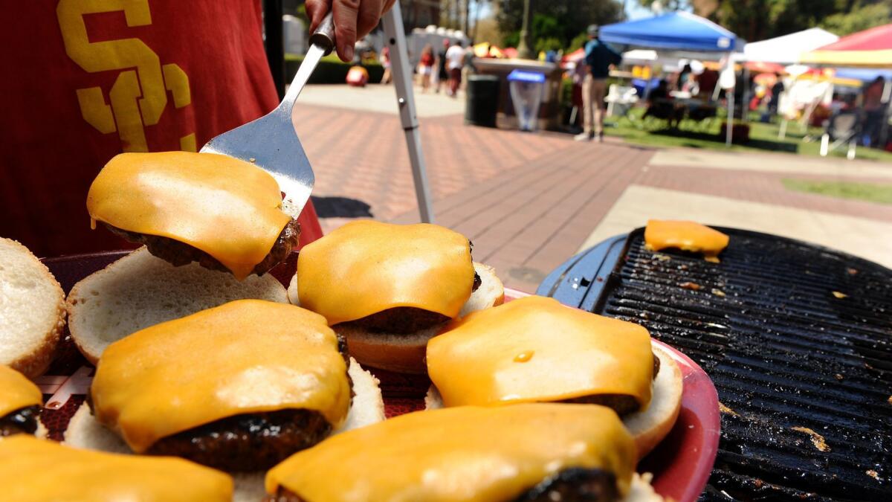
[request] What would a ruler say the bottom bun @ x=244, y=480 is, lengthwise?
[1] 6.6 inches
[2] 3.2 inches
[3] 4.6 inches
[4] 2.2 inches
[reply] 3
[request] dist the metal spatula @ x=280, y=132 to the bottom bun @ x=244, y=480?
[1] 2.1 inches
[2] 8.6 inches
[3] 4.2 inches
[4] 1.0 inches
[reply] 2
